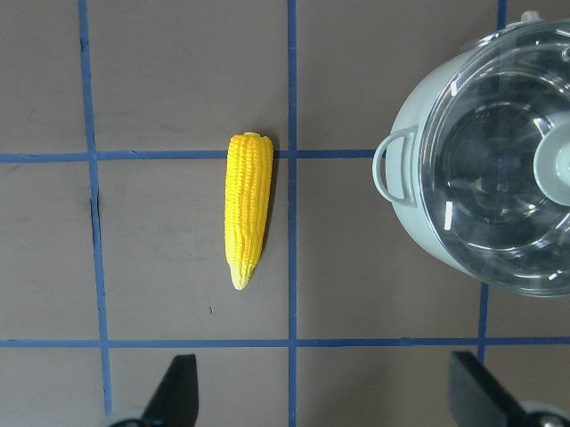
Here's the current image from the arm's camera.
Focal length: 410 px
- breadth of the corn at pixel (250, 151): 5 cm
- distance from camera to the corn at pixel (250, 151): 45 cm
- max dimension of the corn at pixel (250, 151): 18 cm
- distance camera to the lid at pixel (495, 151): 45 cm
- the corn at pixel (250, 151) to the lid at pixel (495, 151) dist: 27 cm
